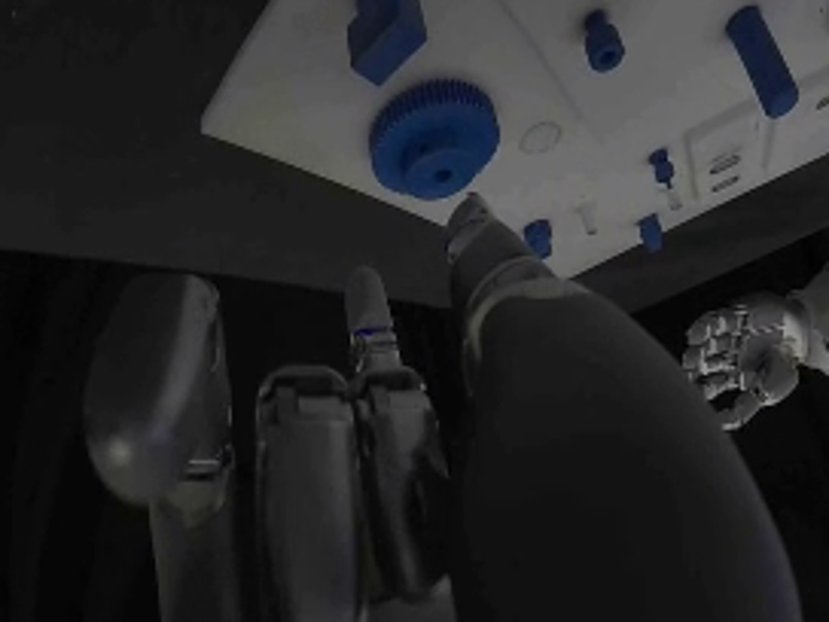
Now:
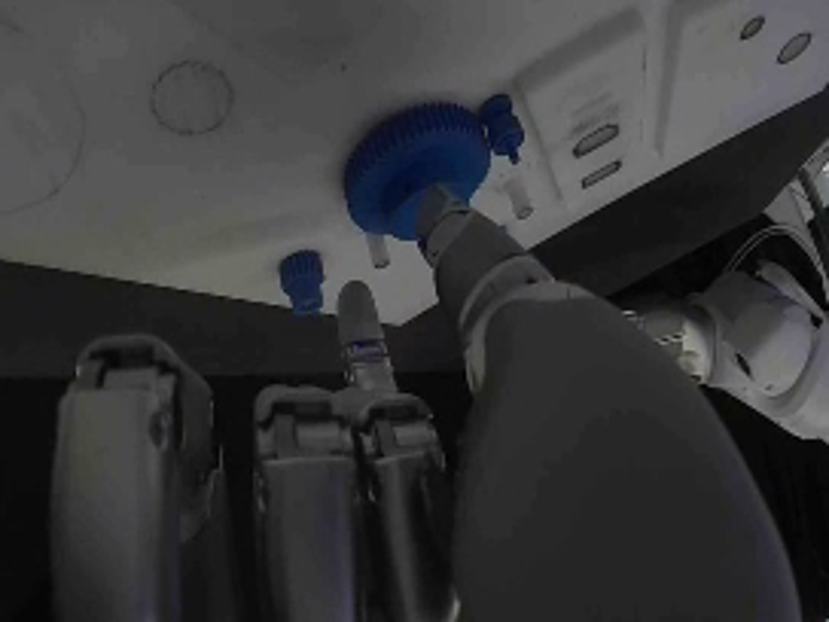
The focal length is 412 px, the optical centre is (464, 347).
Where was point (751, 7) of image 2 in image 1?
[822, 92]
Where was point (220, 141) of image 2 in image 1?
[539, 157]
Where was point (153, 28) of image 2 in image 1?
[542, 105]
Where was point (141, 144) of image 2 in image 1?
[504, 153]
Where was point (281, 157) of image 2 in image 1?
[562, 167]
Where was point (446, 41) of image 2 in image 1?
[657, 119]
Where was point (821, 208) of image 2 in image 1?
out of view
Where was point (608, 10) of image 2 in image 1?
[738, 101]
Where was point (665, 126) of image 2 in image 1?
[769, 154]
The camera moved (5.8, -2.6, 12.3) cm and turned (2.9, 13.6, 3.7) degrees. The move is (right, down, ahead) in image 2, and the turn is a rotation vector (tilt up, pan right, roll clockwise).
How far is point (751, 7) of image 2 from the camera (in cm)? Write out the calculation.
In image 1: (822, 92)
Lens distortion: too large to triangulate
Estimated depth ~ 12.0 cm
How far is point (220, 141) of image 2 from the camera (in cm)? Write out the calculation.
In image 1: (539, 157)
Lens distortion: too large to triangulate
Estimated depth ~ 10.7 cm
